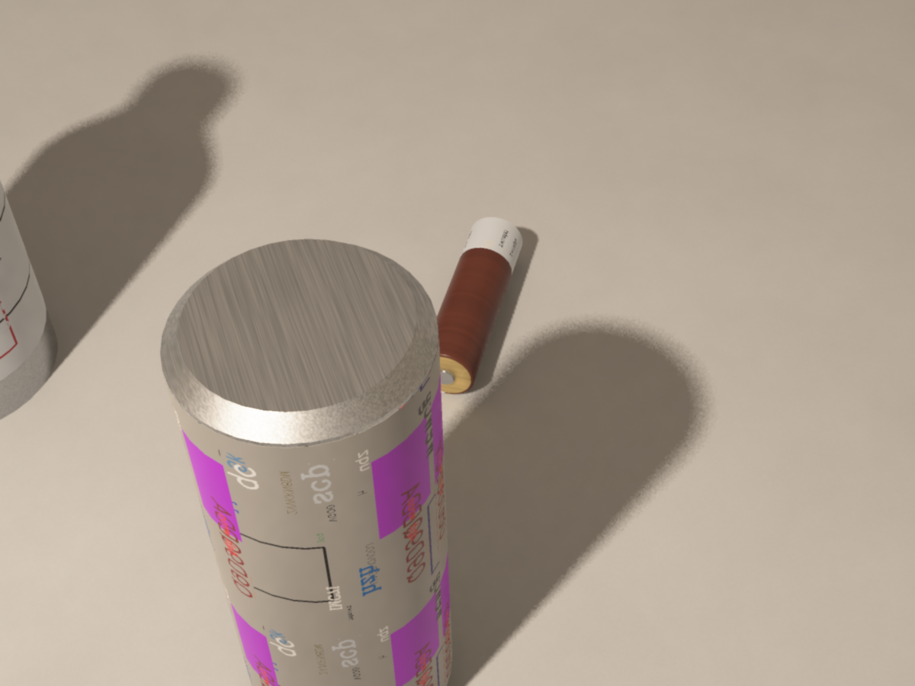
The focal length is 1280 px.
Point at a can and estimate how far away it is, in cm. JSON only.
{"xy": [319, 460], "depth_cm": 23.2}
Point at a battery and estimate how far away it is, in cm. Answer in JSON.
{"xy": [475, 300], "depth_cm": 40.8}
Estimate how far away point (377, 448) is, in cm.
23.7
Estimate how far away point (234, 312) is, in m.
0.245
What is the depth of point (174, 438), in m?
0.395
